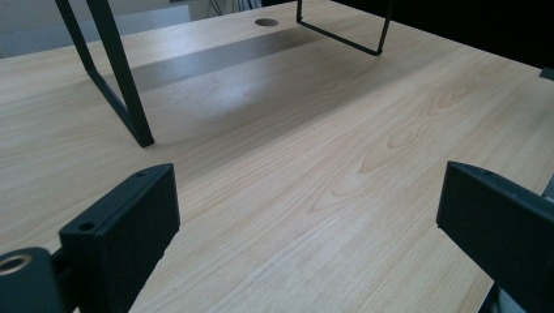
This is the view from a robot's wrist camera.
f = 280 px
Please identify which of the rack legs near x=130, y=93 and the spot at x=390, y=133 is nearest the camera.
the rack legs near x=130, y=93
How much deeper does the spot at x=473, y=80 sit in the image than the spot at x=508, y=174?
19.2 cm
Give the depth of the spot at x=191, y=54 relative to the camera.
53.4 cm
